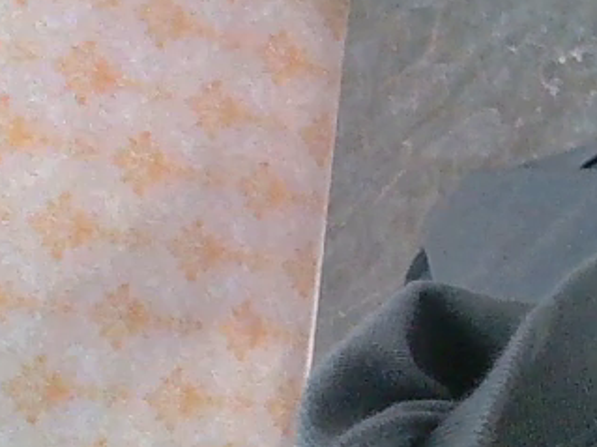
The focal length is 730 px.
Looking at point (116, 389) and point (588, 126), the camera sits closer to point (588, 126).
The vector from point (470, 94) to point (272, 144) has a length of 28.0 centimetres.
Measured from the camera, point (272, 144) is 76.1 centimetres away.
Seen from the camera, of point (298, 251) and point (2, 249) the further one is point (298, 251).
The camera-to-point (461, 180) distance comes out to 50.7 centimetres.
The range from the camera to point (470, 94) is 52.4 centimetres.
